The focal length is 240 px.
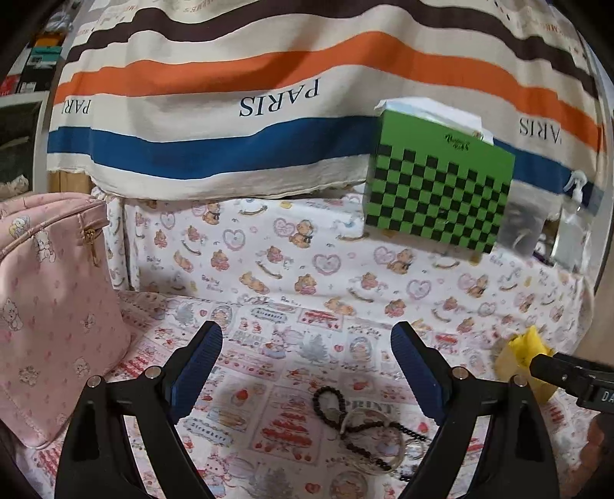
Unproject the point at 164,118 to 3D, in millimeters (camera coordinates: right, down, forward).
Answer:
(-211, -208, 255)

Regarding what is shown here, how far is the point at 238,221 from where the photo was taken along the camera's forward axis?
0.308 m

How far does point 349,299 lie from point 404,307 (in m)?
0.082

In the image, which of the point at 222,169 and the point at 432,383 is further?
the point at 222,169

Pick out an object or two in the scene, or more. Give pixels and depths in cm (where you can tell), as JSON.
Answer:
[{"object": "green checkered box", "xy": [438, 196], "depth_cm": 22.5}, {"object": "yellow-lined box", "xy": [526, 361]}, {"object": "printed cloth", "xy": [269, 369], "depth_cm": 22.4}, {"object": "pink quilted bag", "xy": [54, 307]}]

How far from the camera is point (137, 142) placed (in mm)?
282

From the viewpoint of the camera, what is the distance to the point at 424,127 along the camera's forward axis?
0.647ft

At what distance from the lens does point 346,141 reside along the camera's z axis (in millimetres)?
298

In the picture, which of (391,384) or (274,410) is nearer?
(274,410)

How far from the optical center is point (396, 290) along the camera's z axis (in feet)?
0.999

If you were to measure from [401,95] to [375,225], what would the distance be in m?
0.239

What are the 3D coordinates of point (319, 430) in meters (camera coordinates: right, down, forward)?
(0.010, 0.142, 0.156)

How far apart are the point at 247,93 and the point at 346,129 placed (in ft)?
0.502

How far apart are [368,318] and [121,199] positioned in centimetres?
46.3

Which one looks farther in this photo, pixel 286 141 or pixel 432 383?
pixel 286 141

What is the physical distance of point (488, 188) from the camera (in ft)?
0.671

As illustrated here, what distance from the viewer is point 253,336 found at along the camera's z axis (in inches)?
10.41

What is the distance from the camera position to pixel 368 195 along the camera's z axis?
262 millimetres
